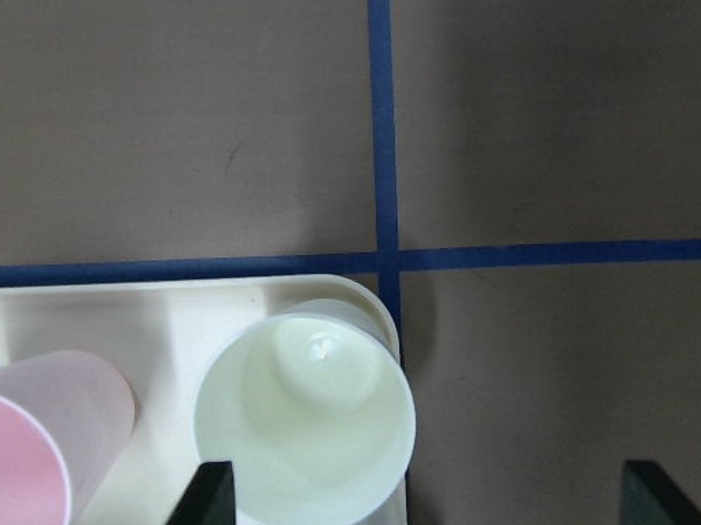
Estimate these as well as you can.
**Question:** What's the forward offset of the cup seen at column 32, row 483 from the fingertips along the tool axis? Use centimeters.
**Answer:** 11.1 centimeters

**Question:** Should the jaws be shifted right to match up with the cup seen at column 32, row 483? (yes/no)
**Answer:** no

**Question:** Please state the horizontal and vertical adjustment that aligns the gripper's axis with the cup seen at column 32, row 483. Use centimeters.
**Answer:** left: 16.8 centimeters / down: 6.0 centimeters

